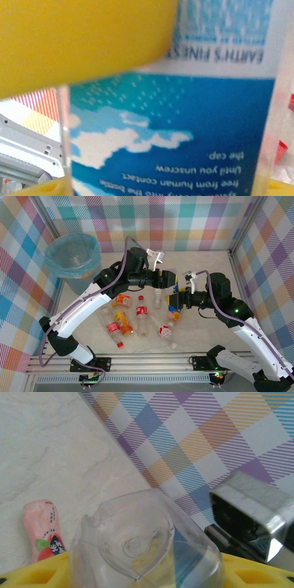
- Give the fingertip-relative position of the label at (169, 133), gripper frame. A rough figure will do. Tell me briefly.
- The label at (169, 133) is 2 millimetres right, 42 millimetres up and 24 millimetres back.
